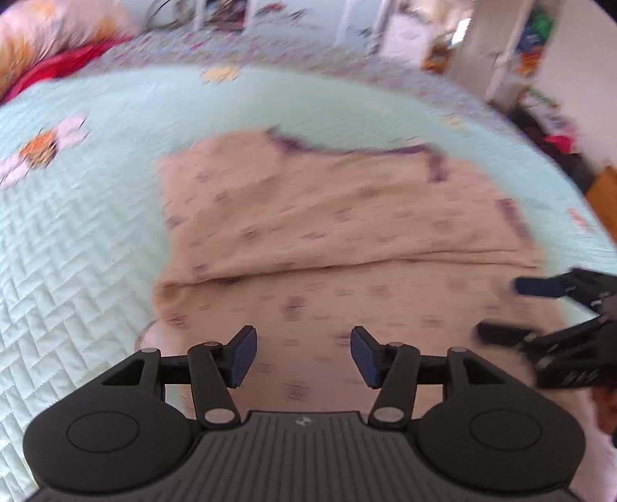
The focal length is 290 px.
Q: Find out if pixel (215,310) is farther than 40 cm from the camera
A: no
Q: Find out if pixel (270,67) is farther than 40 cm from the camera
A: yes
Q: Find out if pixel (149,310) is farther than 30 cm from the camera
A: no
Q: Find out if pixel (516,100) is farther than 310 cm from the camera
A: no
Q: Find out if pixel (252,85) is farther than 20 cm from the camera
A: yes
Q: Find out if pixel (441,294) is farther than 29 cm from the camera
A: no
